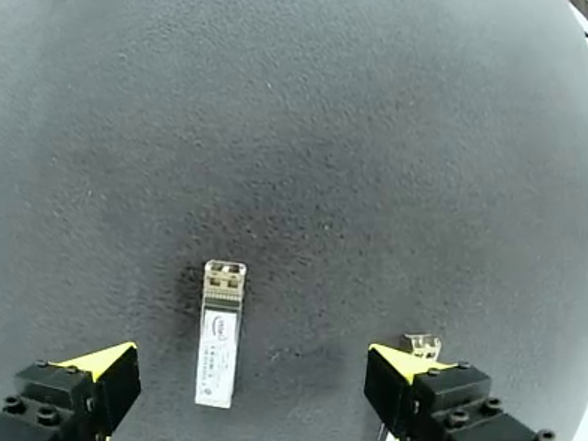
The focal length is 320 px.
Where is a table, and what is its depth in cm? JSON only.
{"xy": [356, 93], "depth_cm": 11.9}
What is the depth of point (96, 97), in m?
0.119
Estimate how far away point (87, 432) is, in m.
0.060
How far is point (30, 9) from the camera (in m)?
0.123
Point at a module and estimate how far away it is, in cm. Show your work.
Pixel: (219, 353)
Edge pixels: (199, 332), (239, 336)
Size in the image = √((239 - 199)² + (336 - 332)²) = 40 px
Physical size ≈ 1.4 cm
Depth = focal length × physical size / size in the image = 320 × 1.4 / 40 = 11.2 cm
